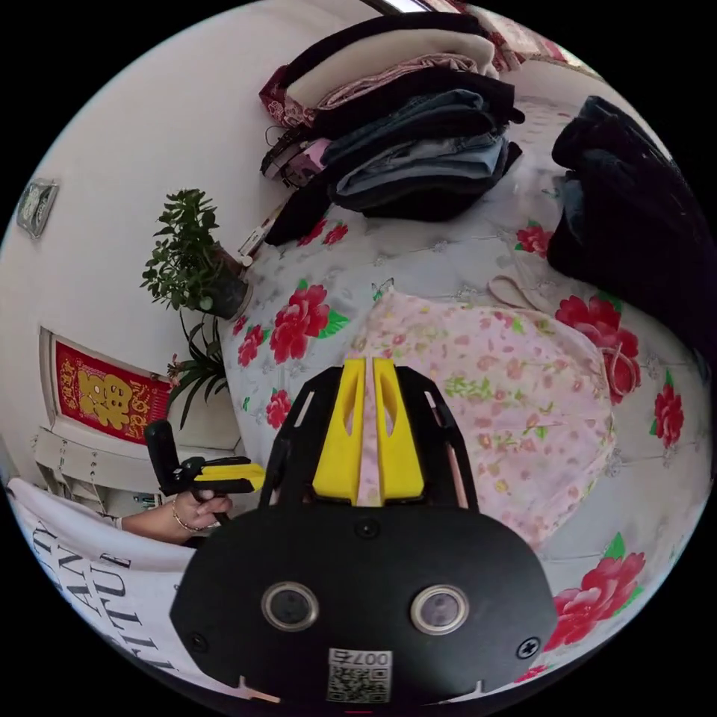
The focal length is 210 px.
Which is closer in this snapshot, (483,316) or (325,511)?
(325,511)

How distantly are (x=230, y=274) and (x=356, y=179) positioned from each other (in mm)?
546

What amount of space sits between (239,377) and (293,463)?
0.600 m

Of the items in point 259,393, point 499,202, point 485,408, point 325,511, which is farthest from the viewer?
point 259,393

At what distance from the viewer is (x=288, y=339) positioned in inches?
18.89

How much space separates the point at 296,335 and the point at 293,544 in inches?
18.13

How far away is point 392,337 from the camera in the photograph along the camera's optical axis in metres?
0.294

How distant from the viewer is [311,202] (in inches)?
23.33

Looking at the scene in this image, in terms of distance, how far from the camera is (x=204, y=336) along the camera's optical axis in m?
0.963

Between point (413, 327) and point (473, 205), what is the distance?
0.313m

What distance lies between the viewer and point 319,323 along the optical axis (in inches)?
17.02

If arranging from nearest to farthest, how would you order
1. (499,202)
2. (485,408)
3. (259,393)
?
(485,408) < (499,202) < (259,393)

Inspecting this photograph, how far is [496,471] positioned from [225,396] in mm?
1456

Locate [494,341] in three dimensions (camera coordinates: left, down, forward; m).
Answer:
(-0.164, -0.028, 0.221)

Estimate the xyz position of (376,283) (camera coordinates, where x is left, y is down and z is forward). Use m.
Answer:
(-0.035, -0.155, 0.380)

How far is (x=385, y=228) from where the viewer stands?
0.424 meters

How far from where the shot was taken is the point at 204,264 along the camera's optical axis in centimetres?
51.3

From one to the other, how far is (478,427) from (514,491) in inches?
3.34

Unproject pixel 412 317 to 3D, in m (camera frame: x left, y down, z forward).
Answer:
(-0.077, -0.068, 0.287)

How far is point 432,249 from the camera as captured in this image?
33.5 centimetres

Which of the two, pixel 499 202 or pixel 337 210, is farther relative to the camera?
pixel 337 210

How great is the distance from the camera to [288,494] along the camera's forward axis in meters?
0.057

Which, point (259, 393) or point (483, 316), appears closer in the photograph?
point (483, 316)
